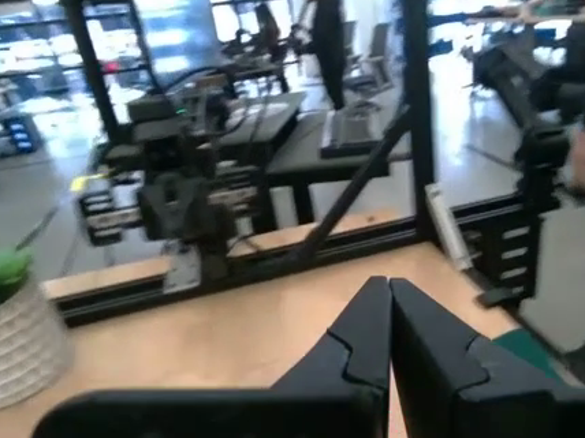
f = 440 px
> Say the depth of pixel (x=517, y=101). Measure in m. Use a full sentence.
From where the picture was taken, pixel (x=517, y=101) is about 0.785 m away.
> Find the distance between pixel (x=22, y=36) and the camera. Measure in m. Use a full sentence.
In this image, the depth of pixel (x=22, y=36) is roughly 4.710 m.
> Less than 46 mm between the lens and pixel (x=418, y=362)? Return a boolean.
false
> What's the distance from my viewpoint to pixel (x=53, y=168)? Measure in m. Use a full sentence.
From where the picture was taken, pixel (x=53, y=168) is about 5.159 m away.
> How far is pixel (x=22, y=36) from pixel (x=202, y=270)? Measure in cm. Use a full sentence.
The distance of pixel (x=22, y=36) from pixel (x=202, y=270) is about 505.4 cm.
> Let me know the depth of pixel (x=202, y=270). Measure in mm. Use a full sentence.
From the lens, pixel (x=202, y=270) is about 727 mm away.
